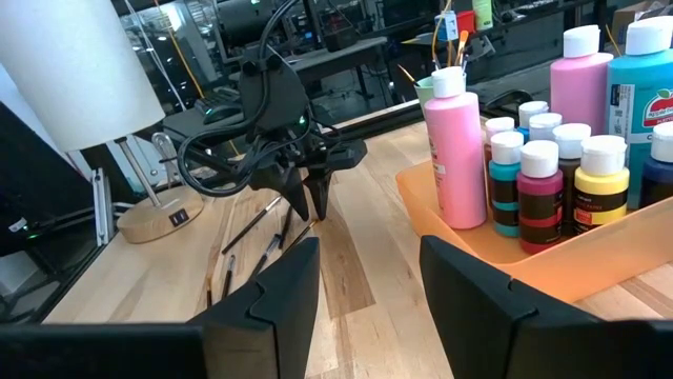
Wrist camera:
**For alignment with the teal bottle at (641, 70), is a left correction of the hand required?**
No

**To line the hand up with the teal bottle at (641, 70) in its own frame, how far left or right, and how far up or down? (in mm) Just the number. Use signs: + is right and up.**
226, 51

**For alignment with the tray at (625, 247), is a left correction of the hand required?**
No

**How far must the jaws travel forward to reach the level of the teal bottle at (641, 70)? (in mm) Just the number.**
188

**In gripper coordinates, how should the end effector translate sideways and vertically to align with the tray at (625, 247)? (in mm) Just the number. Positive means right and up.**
188, -66

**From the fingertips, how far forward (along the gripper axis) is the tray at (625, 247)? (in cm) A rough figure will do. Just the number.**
11

